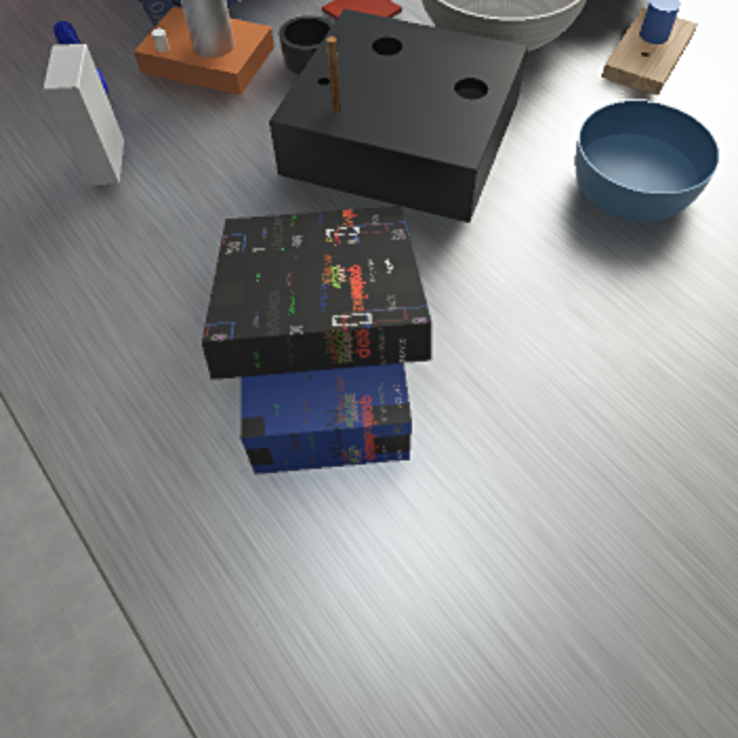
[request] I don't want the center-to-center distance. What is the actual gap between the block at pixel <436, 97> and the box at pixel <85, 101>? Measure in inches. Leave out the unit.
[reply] 4.2
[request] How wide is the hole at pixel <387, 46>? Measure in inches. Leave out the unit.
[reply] 0.8
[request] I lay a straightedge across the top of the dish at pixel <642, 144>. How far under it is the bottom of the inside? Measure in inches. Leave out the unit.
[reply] 1.0
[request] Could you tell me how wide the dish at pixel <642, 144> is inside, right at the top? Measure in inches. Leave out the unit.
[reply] 3.5
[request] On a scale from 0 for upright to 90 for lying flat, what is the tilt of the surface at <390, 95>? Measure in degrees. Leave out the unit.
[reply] 90
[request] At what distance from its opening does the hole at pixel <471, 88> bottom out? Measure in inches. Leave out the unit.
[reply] 0.3
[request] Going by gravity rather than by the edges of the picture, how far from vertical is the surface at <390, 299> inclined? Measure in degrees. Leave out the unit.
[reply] 70
